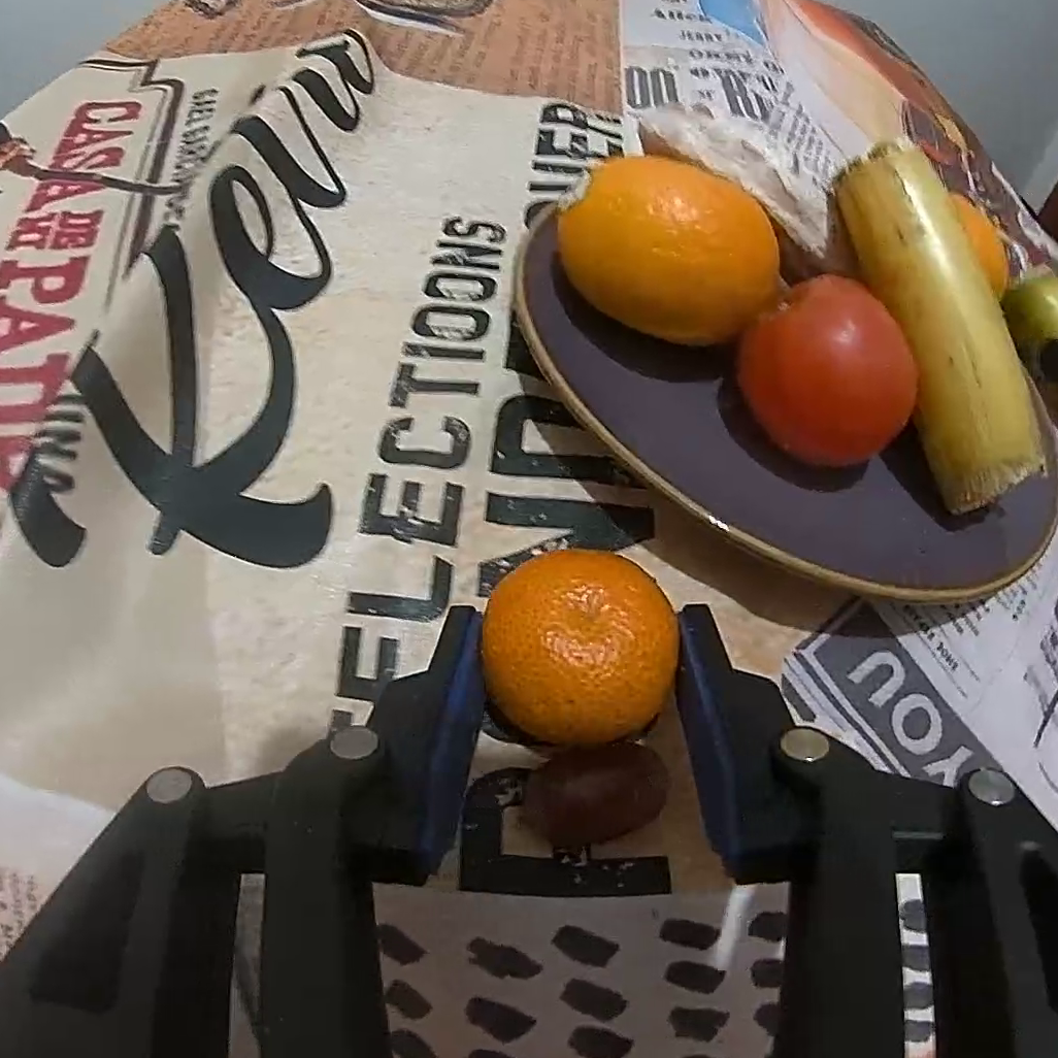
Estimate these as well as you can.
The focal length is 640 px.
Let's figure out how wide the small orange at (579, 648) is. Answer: Approx. 3.4 cm.
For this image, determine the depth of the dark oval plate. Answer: Approx. 15.6 cm.
